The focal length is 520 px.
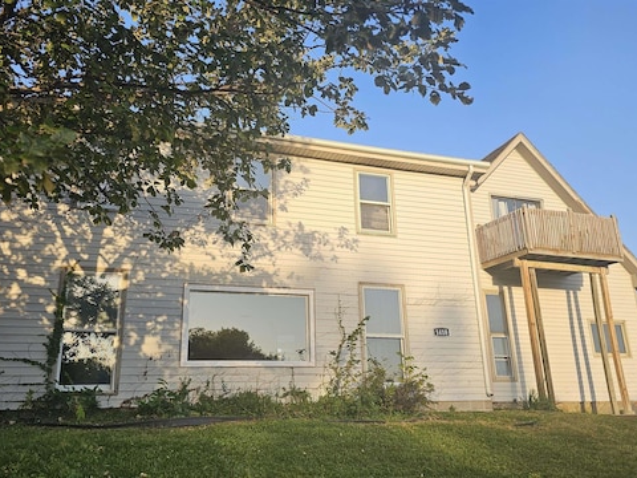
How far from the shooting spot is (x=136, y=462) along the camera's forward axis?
18.1ft

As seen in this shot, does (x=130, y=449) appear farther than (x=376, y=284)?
No

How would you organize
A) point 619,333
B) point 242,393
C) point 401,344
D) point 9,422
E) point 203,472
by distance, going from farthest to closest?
point 619,333 → point 401,344 → point 242,393 → point 9,422 → point 203,472

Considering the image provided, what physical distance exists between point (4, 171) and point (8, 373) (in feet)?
26.1

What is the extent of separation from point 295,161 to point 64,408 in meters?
6.90

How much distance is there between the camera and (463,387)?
39.4 ft

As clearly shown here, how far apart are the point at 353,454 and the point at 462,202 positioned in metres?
8.65

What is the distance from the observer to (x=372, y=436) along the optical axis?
7.49 metres

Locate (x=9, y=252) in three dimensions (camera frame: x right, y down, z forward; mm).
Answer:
(-5722, 258, 9620)

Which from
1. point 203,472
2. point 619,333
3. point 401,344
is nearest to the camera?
point 203,472

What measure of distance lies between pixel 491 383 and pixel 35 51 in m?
11.7

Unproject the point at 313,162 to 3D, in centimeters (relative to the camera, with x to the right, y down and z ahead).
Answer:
(-11, -182, 1239)

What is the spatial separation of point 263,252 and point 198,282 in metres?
1.54

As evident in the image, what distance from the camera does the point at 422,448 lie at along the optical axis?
700 cm

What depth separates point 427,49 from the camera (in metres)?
4.34

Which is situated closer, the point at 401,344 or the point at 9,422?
the point at 9,422

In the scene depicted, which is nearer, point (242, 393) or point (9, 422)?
point (9, 422)

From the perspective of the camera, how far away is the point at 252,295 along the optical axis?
438 inches

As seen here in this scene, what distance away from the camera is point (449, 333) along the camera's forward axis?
484 inches

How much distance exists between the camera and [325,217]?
12157 millimetres

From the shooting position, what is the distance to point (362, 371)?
11232 millimetres

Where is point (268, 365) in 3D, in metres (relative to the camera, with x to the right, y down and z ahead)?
(-1.03, 2.62, 10.74)

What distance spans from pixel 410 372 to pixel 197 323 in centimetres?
469
